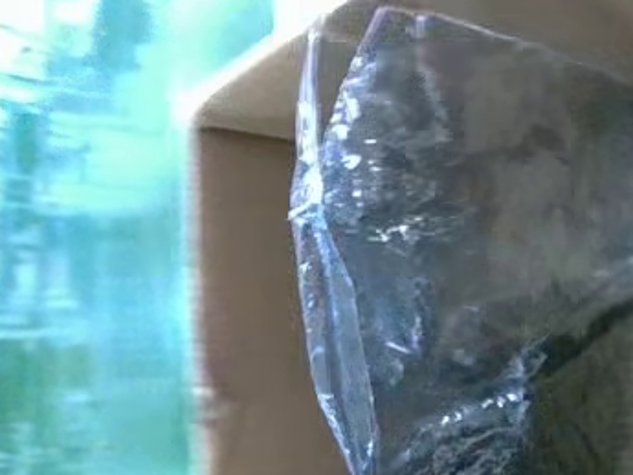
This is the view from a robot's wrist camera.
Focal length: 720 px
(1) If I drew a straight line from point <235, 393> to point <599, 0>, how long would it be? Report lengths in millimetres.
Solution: 175 mm
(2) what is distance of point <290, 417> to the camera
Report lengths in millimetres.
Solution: 274 mm
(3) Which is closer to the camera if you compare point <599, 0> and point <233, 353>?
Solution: Point <599, 0>
